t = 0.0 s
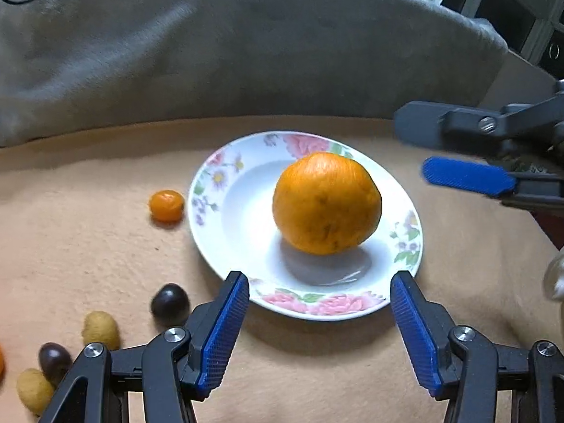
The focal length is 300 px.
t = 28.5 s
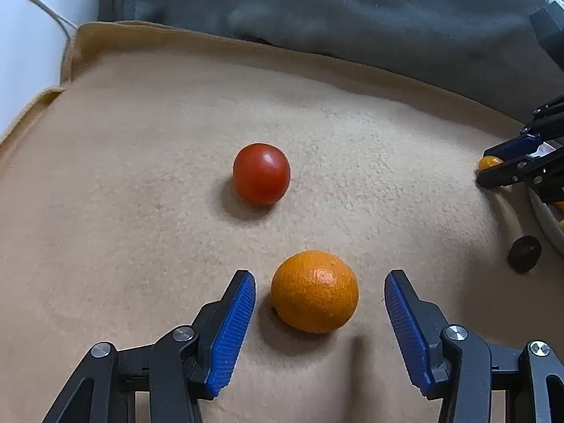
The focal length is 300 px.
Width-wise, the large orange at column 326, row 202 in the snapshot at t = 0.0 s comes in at three inches.
